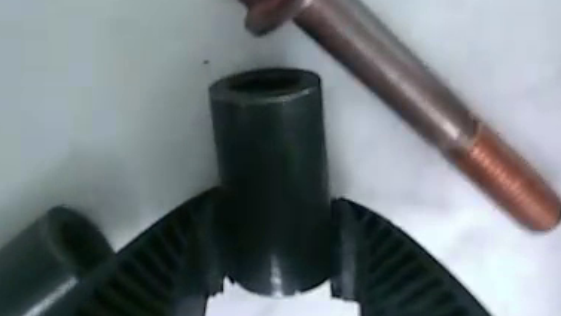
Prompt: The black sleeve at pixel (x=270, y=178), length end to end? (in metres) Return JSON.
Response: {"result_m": 0.038}

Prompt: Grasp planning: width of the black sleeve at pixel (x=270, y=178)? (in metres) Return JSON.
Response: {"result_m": 0.018}

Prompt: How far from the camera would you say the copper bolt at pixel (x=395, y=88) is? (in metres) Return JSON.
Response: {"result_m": 0.115}

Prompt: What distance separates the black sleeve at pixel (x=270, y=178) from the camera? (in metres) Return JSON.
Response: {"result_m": 0.108}

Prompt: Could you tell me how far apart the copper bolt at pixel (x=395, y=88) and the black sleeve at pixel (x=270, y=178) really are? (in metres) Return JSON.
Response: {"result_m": 0.027}

